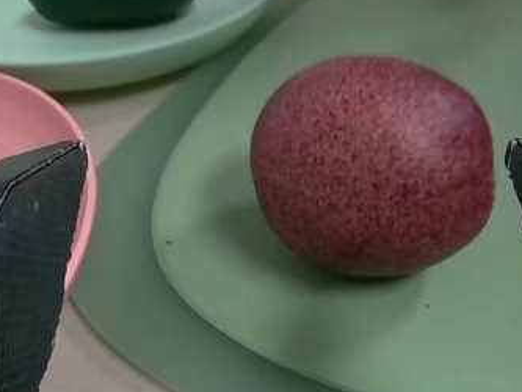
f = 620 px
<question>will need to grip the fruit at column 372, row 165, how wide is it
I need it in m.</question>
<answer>0.059 m, roughly.</answer>
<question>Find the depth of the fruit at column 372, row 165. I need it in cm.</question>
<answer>Depth: 14.2 cm.</answer>
